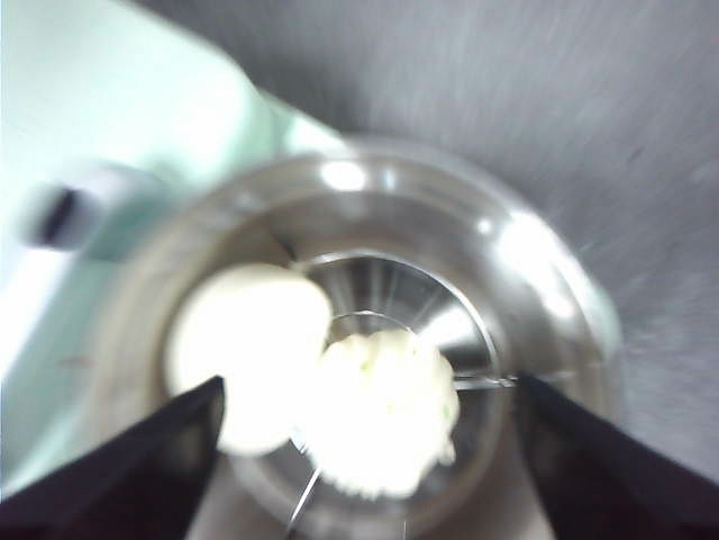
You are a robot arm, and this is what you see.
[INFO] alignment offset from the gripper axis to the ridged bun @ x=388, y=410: Right 5 millimetres; down 28 millimetres
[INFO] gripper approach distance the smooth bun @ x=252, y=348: 34 millimetres
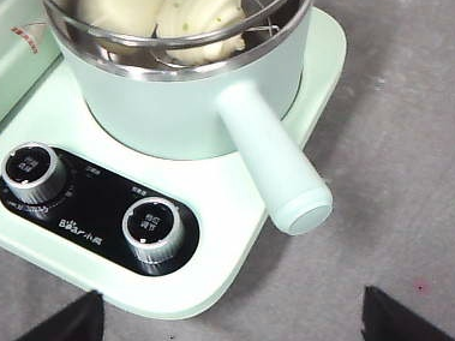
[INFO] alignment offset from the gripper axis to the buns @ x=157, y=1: Left 45 millimetres; up 52 millimetres
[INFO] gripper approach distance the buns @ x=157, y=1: 245 millimetres
